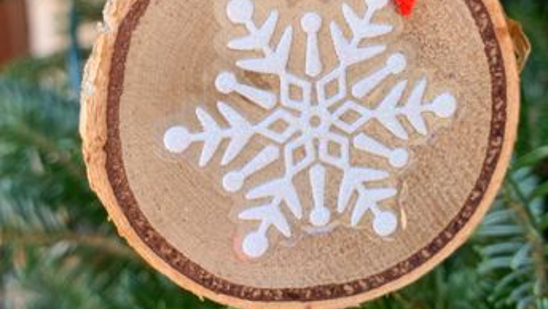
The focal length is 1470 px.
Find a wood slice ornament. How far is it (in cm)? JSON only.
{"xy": [298, 105], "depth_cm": 23.6}
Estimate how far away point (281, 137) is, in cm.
23.6
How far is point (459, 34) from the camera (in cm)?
23.7
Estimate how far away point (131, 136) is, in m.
0.23
